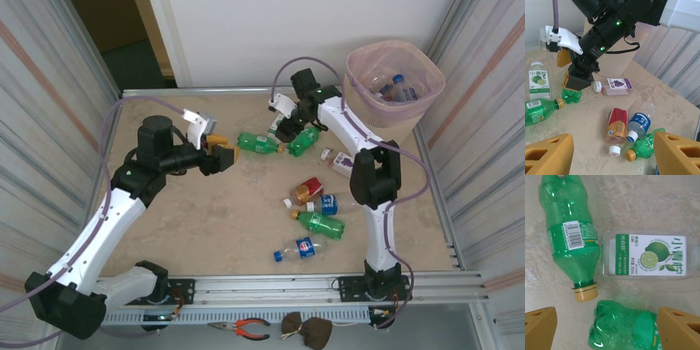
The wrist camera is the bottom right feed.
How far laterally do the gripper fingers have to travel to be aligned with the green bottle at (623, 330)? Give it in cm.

right 1.9 centimetres

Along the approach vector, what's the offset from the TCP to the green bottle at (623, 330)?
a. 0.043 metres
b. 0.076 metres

a

